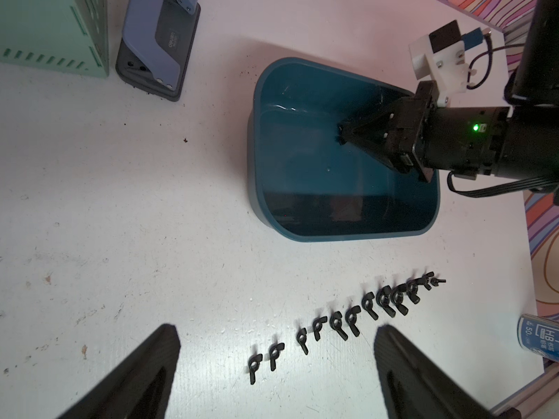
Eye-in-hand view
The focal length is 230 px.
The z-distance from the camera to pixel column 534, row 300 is 50.7 centimeters.
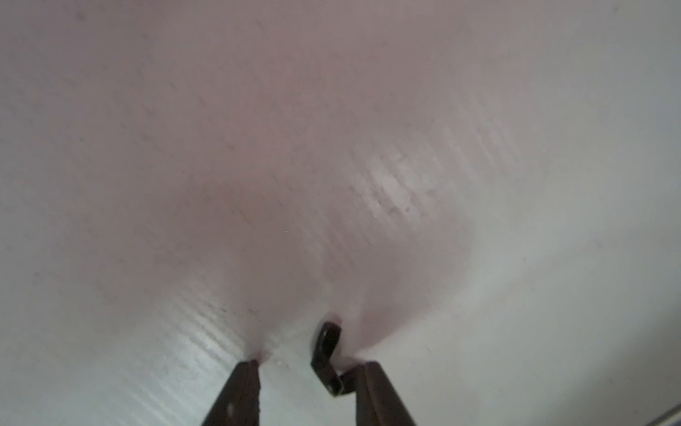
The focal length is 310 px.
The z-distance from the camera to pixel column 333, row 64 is 7.9 centimeters.
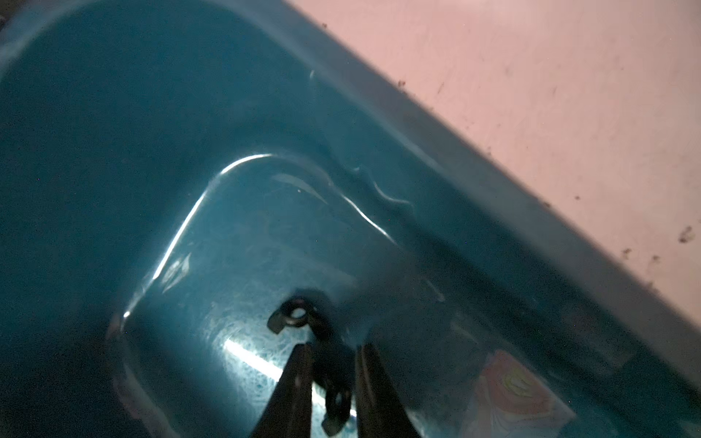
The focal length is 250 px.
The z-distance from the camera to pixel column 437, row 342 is 9.5 centimeters.
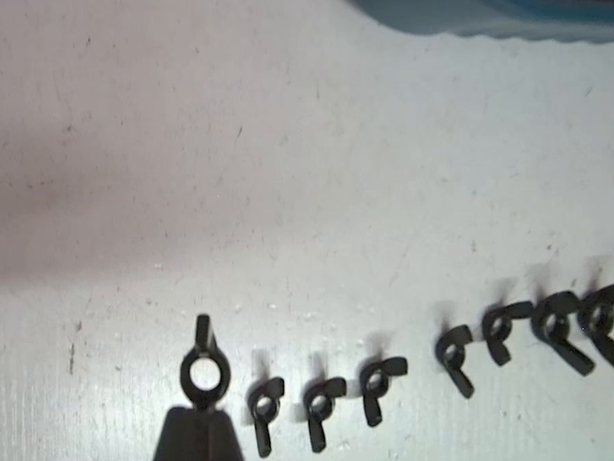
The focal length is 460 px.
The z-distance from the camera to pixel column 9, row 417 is 14.6 centimeters.
